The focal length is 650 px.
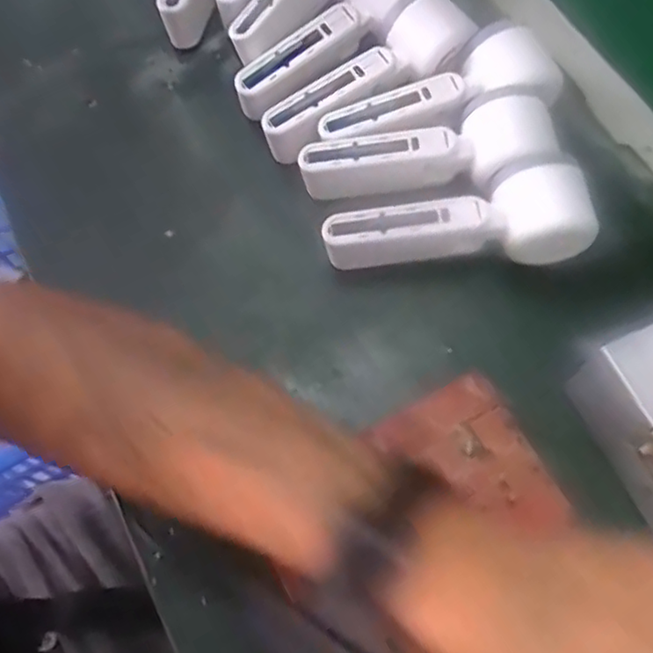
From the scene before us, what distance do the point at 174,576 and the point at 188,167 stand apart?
277mm

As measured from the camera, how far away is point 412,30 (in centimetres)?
45.2

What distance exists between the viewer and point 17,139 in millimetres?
478

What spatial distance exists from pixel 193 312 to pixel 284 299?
6.6cm

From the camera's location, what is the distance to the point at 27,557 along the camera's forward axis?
49.5 centimetres

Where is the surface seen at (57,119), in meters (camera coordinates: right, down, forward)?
(-0.194, -0.151, 0.474)

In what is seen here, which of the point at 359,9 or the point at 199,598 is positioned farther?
the point at 359,9

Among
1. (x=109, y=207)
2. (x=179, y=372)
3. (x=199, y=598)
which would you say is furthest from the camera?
(x=109, y=207)

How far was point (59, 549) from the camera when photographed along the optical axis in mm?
507

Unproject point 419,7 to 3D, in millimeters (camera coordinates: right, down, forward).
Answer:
(65, -224, 440)

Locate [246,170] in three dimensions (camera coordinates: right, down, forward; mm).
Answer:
(-57, -112, 464)

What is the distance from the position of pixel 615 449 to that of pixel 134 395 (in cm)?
25.1

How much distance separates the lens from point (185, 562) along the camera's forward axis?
367 mm

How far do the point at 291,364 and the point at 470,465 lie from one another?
0.437 feet

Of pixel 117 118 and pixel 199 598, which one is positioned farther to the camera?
pixel 117 118

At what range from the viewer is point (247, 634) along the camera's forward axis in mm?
345

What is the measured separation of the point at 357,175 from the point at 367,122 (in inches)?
1.50

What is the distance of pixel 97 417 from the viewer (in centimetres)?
26.2

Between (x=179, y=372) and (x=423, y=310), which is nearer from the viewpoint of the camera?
(x=179, y=372)

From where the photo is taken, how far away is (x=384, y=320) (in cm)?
41.0

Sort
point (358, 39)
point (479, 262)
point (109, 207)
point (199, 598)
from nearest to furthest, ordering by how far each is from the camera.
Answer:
point (199, 598)
point (479, 262)
point (358, 39)
point (109, 207)

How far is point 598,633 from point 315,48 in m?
0.382

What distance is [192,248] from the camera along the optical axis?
0.479 metres
